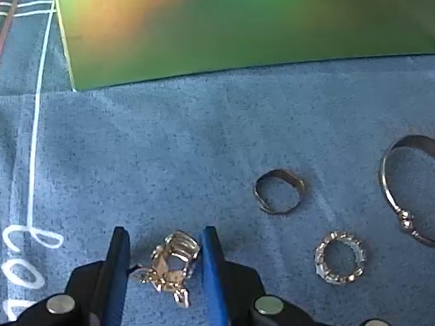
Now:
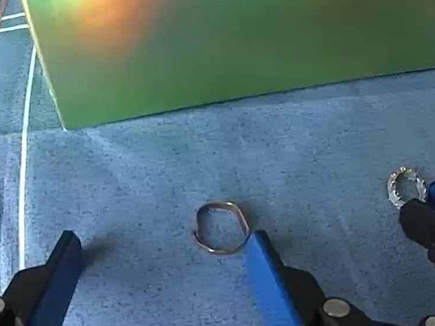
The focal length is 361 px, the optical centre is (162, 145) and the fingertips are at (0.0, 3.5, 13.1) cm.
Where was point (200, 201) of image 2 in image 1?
[189, 146]
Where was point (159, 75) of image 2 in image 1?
[160, 46]
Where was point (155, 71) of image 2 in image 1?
[153, 39]
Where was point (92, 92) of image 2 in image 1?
[102, 56]
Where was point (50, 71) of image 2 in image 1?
[68, 36]
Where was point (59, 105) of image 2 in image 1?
[72, 68]
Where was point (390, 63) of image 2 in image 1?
[364, 47]
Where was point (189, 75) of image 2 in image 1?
[185, 48]
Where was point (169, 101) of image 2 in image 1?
[165, 69]
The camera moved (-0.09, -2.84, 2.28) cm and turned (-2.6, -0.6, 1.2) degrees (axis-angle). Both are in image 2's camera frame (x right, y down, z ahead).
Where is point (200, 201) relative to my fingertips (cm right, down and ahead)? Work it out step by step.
Match in image 1: (189, 146)
Lens distortion: small
With the camera's turn undone = (189, 146) rotated by (2.6, 0.6, -1.2) degrees = (193, 129)
Shift in y = 129 - 201 = -72 px
Pixels from centre = 129 - 145 = -16 px
Depth = (focal length * move down - pixels from centre * move ahead) / shift = (361 * (-2.84) - (-16) * 2.28) / (-72) = (-1025.24 - (-36.48)) / (-72) = -988.76 / (-72) = 13.7 cm
Right of the camera = (x - centre x) * depth / focal length = (200 - 162) * 13.7 / 361 = 1.4 cm
Down from the camera = (y - centre y) * depth / focal length = (201 - 145) * 13.7 / 361 = 2.1 cm
Offset = (right, down, depth) - fingertips = (1.4, 2.1, 13.7) - (0.0, 3.5, 13.1) = (1.4, -1.4, 0.6) cm
Between the fingers? maybe
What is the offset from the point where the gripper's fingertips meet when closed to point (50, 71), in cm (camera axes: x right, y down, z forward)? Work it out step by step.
Match in image 1: (68, 36)
Lens distortion: too large to triangulate
Depth: about 12.4 cm
Right of the camera: about -4.0 cm
Down from the camera: about -2.7 cm
Offset = (right, down, depth) - fingertips = (-4.0, -2.7, 12.4) - (0.0, 3.5, 13.1) = (-4.0, -6.2, -0.7) cm
Between the fingers? no
